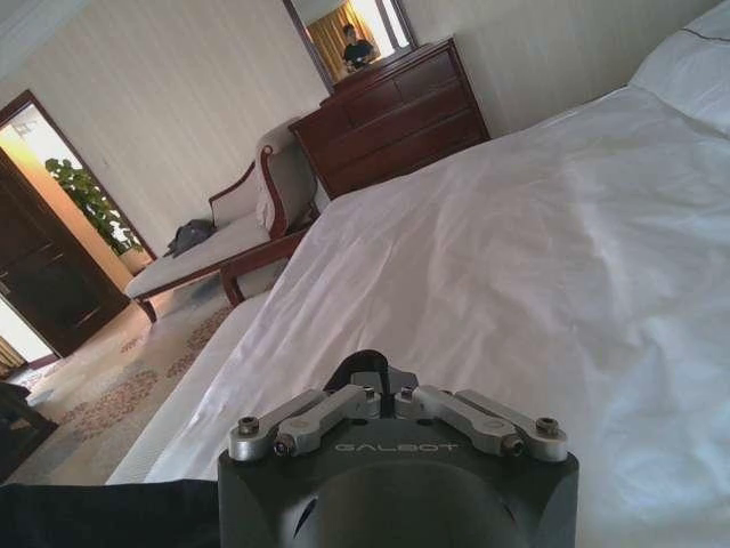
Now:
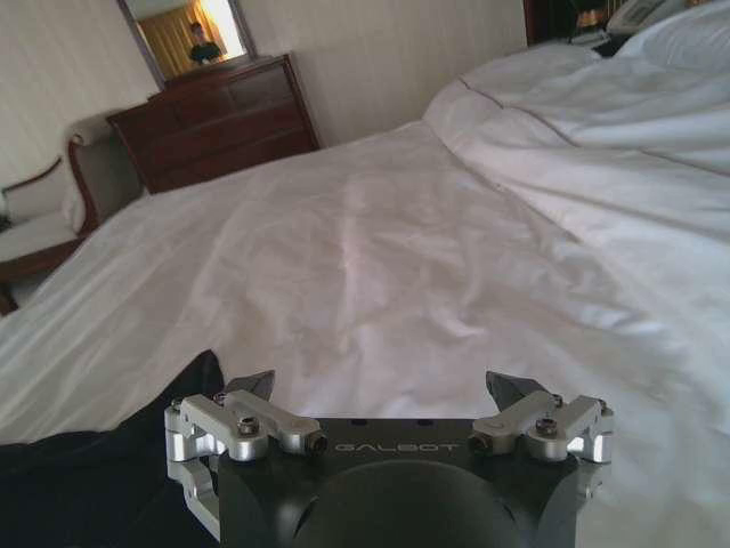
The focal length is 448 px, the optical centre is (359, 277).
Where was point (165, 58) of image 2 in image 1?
[330, 63]
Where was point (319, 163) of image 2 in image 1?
[521, 147]
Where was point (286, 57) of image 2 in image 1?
[451, 41]
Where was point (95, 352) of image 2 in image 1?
[357, 340]
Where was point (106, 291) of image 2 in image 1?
[344, 285]
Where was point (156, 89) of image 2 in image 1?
[327, 94]
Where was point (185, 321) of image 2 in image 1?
[435, 312]
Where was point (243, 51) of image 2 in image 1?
[405, 43]
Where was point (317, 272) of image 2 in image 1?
[569, 262]
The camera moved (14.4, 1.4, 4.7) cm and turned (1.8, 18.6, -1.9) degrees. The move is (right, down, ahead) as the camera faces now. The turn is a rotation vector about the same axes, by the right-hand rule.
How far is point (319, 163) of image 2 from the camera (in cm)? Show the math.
Same point in image 1: (521, 147)
Lens distortion: small
Without the rotation = (521, 147) rotated by (-1.8, -18.6, 1.9) degrees = (372, 172)
Disparity in x = 372 − 319 = 53 px
Pixels from centre = 372 − 359 = 13 px
Depth = (focal length × move right − pixels from centre × move ahead) ÷ disparity = (448 × 14.4 − 13 × 4.7) ÷ 53 = (6451.2 − 61.1) ÷ 53 = 6390.1 ÷ 53 = 120.6 cm
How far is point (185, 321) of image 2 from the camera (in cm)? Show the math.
Same point in image 1: (435, 312)
Lens distortion: small
Without the rotation = (435, 312) rotated by (-1.8, -18.6, 1.9) degrees = (287, 326)
Disparity in x = 287 − 185 = 102 px
Pixels from centre = 287 − 359 = -72 px
Depth = (focal length × move right − pixels from centre × move ahead) ÷ disparity = (448 × 14.4 − (-72) × 4.7) ÷ 102 = (6451.2 − (-338.4)) ÷ 102 = 6789.6 ÷ 102 = 66.6 cm
